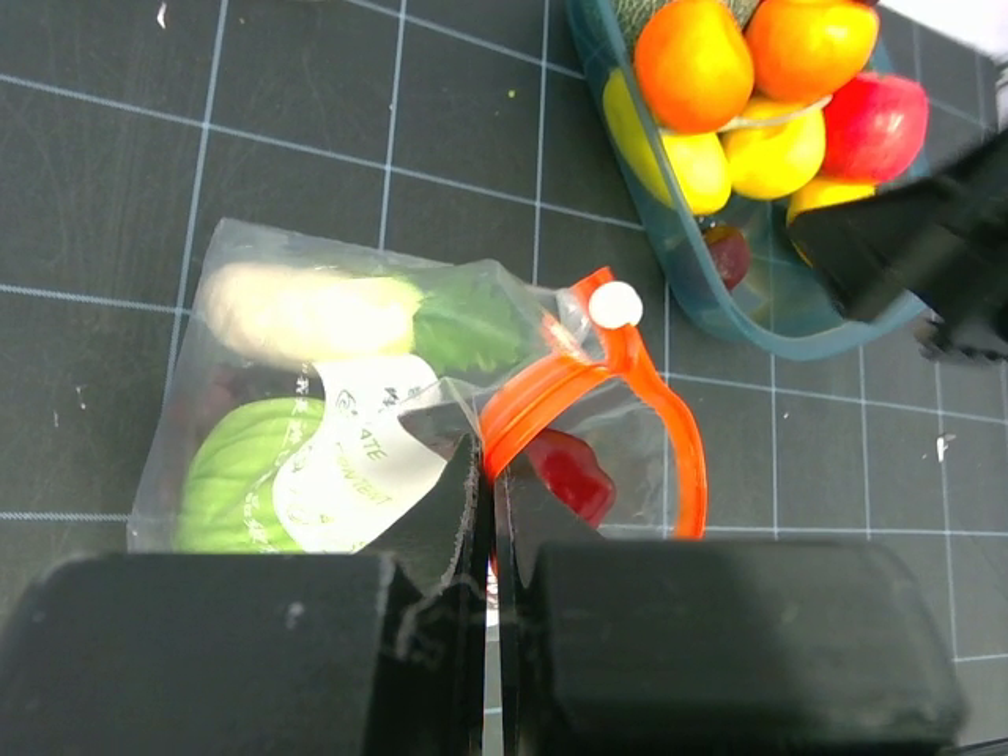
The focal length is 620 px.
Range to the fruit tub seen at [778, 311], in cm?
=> 50.0 cm from the camera.
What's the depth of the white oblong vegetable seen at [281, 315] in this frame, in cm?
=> Estimated at 26.2 cm.
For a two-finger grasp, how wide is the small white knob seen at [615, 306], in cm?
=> Maybe 1.7 cm.
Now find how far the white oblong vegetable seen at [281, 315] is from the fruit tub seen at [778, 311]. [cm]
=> It comes to 39.8 cm.
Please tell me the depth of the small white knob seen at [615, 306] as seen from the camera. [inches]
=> It's roughly 7.5 in from the lens.
